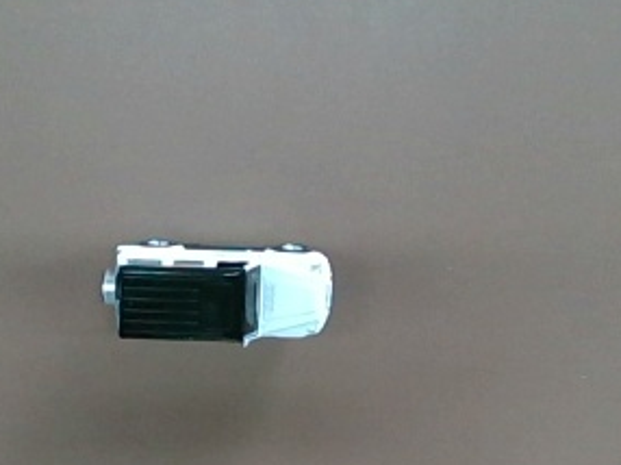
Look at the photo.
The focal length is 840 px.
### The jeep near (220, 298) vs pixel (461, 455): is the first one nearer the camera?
yes

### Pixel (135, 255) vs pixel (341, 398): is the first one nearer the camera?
yes

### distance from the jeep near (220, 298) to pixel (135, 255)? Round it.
5 cm

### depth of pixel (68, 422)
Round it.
52 cm

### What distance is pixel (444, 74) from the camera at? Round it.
50 cm

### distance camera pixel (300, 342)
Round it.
52 cm

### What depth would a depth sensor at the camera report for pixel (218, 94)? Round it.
49 cm

